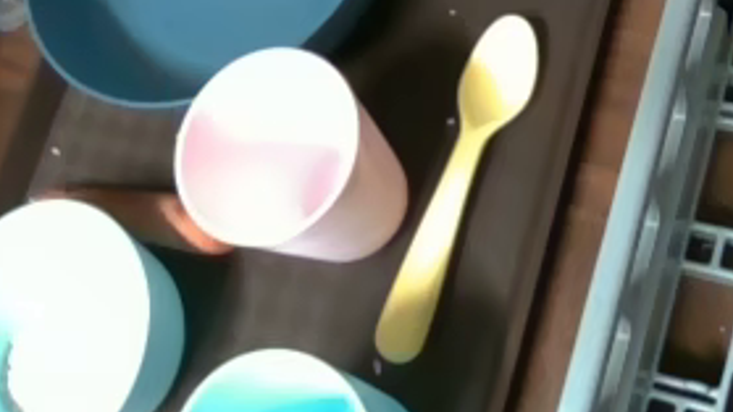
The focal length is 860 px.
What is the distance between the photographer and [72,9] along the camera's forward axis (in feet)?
1.512

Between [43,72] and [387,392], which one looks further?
[43,72]

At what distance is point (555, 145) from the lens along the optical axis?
364 millimetres

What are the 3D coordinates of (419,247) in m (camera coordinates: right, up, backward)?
(0.024, -0.018, -0.369)

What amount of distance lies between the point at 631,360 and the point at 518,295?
0.256 ft

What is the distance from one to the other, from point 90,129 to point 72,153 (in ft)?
0.052

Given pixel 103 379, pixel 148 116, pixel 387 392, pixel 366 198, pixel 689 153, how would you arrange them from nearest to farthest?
pixel 689 153 < pixel 366 198 < pixel 387 392 < pixel 103 379 < pixel 148 116

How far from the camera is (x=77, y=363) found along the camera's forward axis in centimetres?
43.0

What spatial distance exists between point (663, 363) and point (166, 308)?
21.6 cm

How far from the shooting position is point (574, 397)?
242 mm

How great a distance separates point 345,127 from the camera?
1.037 ft

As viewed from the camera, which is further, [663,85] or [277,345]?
[277,345]

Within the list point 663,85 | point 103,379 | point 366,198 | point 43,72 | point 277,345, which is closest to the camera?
point 663,85

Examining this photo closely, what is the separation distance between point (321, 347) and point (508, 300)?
87 mm

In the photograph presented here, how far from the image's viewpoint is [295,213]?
362mm

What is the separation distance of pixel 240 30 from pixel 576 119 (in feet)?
0.609

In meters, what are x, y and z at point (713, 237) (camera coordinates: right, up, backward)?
(0.134, -0.012, -0.318)

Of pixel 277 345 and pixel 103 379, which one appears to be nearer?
pixel 277 345

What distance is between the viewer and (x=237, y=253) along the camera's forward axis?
414 millimetres

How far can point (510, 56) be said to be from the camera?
376 millimetres

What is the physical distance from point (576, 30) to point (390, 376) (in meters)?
0.174

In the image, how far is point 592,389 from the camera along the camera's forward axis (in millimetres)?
241

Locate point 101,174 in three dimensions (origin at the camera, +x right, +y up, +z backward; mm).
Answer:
(-136, 16, -459)
